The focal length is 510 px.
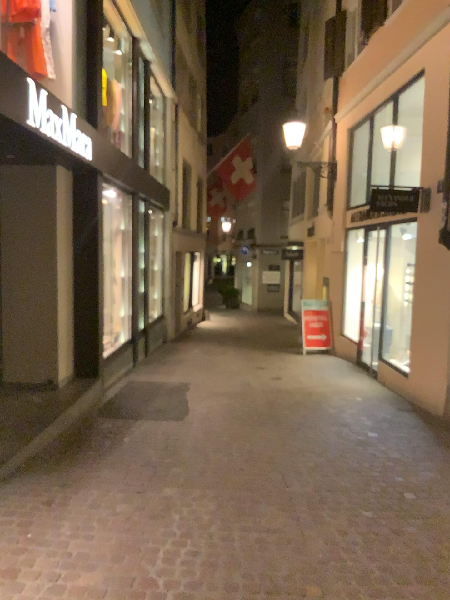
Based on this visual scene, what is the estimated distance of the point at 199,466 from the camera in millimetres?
4188

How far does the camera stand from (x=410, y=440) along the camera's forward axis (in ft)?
16.2

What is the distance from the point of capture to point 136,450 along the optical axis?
4500mm

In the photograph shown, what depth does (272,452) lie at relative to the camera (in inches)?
180

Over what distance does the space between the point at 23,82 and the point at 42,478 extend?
2955 millimetres

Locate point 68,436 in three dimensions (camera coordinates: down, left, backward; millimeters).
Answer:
(1330, 1457, -4719)

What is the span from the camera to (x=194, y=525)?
319 centimetres

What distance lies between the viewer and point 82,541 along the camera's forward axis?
293 centimetres

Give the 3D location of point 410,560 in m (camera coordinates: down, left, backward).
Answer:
(1.52, -1.06, -2.88)

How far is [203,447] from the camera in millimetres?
4652

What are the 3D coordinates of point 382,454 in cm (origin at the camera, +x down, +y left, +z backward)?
(145, -142, -454)

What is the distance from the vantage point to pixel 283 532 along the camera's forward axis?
10.4 feet

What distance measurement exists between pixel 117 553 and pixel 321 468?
6.46ft

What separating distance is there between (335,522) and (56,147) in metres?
3.98

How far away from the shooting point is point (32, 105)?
4129 mm
